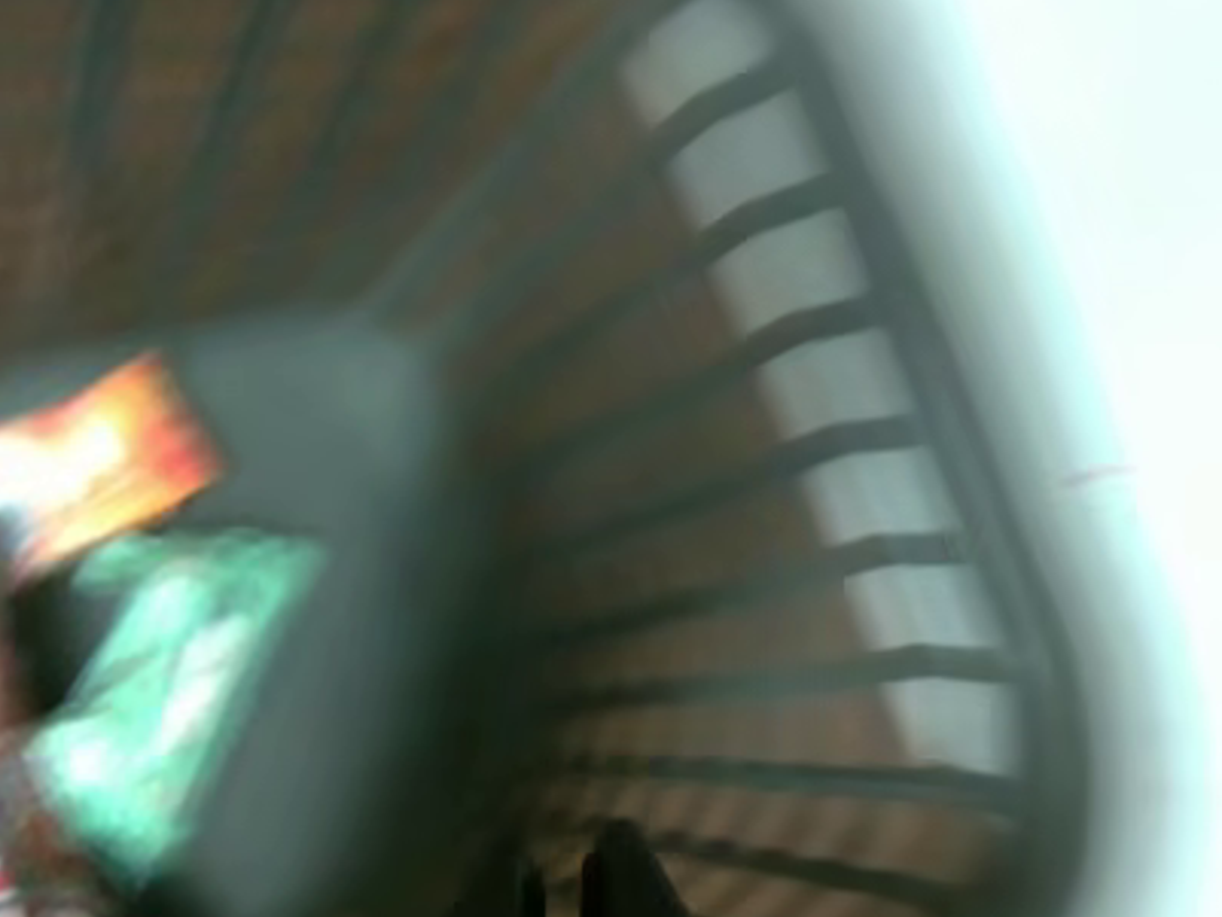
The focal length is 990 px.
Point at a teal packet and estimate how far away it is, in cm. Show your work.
Pixel: (135, 741)
Endpoints: (74, 830), (211, 538)
Span in pixels = sqrt((211 - 74)^2 + (830 - 538)^2) = 323 px
Physical span ≈ 11.6 cm
Distance = focal length * physical span / span in pixels = 990 * 11.6 / 323 = 35.6 cm
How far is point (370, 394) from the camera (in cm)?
43.8
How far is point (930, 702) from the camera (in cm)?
28.5
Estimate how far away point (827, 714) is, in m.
0.313
